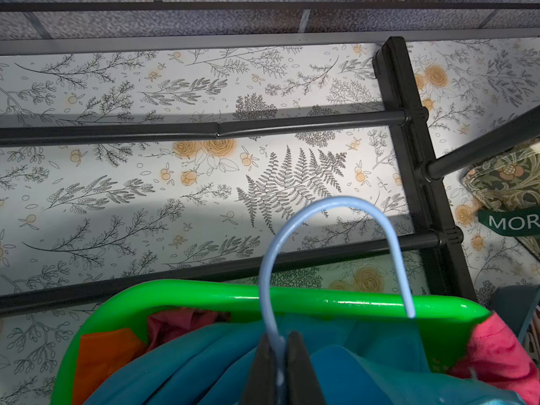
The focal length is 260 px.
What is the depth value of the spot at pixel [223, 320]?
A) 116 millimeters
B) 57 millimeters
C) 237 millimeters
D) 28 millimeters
C
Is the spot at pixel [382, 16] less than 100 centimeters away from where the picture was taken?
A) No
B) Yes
B
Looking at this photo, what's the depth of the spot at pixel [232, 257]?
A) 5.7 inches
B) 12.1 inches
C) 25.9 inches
B
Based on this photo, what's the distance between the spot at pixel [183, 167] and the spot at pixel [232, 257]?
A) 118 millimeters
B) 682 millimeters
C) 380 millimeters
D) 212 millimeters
A
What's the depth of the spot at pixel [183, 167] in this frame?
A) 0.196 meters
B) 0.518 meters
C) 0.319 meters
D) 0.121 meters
C
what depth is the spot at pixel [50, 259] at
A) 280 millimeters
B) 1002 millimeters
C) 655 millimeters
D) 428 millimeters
A
